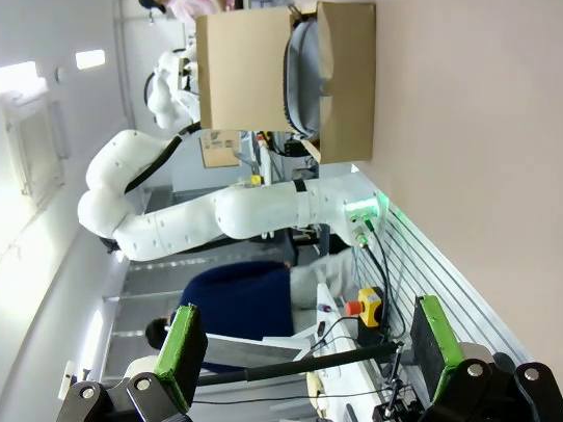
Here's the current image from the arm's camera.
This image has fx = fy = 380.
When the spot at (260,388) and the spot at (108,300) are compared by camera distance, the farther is the spot at (108,300).
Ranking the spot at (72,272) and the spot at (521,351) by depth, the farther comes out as the spot at (72,272).
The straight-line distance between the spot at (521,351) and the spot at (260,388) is 2.79 m.
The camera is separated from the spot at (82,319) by 2.97 m.
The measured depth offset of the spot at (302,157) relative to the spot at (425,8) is 2.29 m.
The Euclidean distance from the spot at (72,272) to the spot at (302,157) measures 2.21 m.
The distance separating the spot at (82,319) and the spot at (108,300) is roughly 0.75 m.
